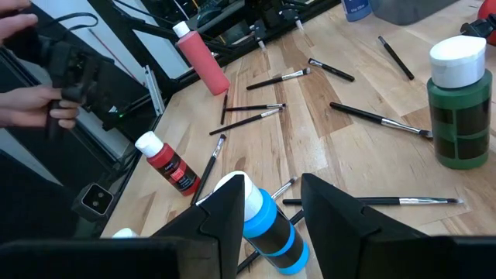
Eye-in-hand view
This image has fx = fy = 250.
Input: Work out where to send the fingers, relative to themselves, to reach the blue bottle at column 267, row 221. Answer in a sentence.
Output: In the tool frame, the blue bottle at column 267, row 221 is offset from the fingertips by 1 mm left, 55 mm down and 43 mm forward.
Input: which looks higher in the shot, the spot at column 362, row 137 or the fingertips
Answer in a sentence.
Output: In the shot, the spot at column 362, row 137 appears higher than the fingertips.
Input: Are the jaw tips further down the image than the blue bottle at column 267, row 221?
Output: No.
